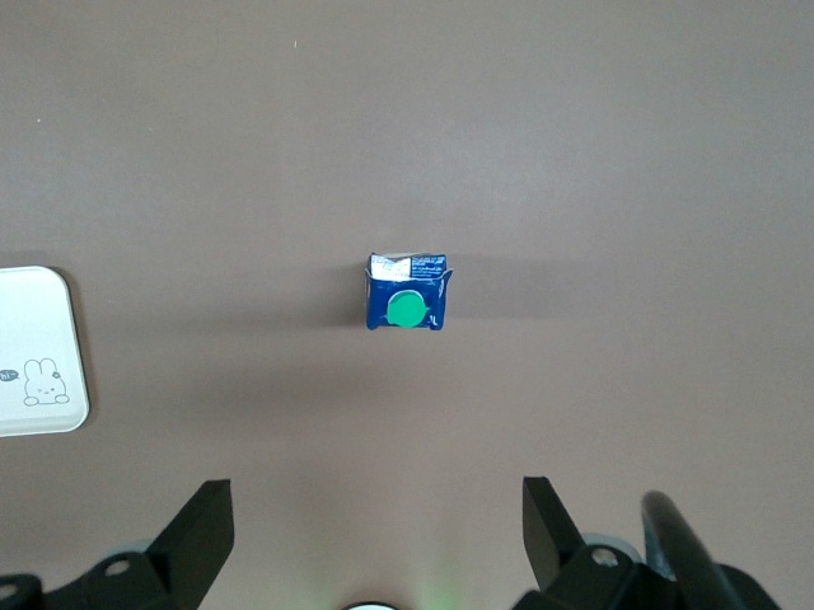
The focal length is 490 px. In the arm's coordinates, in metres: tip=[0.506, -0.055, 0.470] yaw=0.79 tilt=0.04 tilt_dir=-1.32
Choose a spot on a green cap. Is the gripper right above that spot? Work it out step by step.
Green cap: at (405, 305)
Where the gripper would land: (400, 329)
Gap right in the image: about 0.005 m
Gap up in the image: about 0.022 m
Image right, in the arm's axes = (cos(yaw), sin(yaw)) = (cos(0.79), sin(0.79)) = (0.704, 0.710)
Image up, in the arm's axes = (-sin(yaw), cos(yaw)) = (-0.710, 0.704)
Move = gap right * image right + gap up * image up = 0.005 * (0.704, 0.710) + 0.022 * (-0.710, 0.704) = (-0.012, 0.019) m
Goal = tip + move = (0.506, -0.055) + (-0.012, 0.019) = (0.494, -0.036) m
Distance to move = sqrt((-0.012)^2 + 0.019^2) = 0.022 m
Lined up (within 0.02 m)? 0.022 >= 0.02, so no
